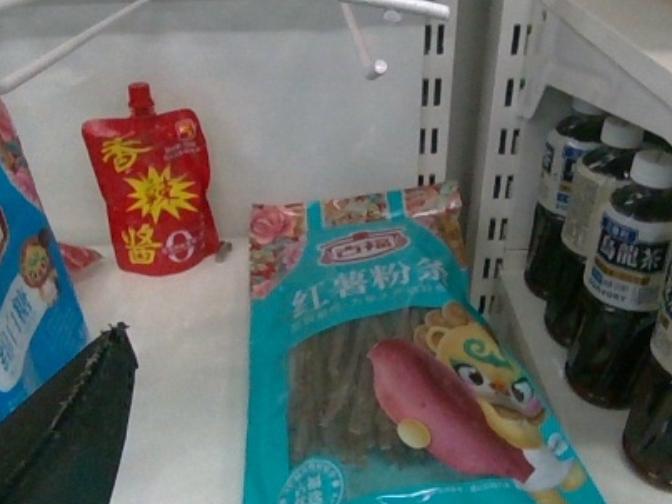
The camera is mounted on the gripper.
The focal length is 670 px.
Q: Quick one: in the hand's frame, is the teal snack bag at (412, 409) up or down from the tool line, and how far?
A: The up/down move of the end effector in its own frame that lines it up with the teal snack bag at (412, 409) is 24.0 centimeters down.
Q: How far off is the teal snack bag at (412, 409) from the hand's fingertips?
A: The fingertips are 32.0 centimeters from the teal snack bag at (412, 409).
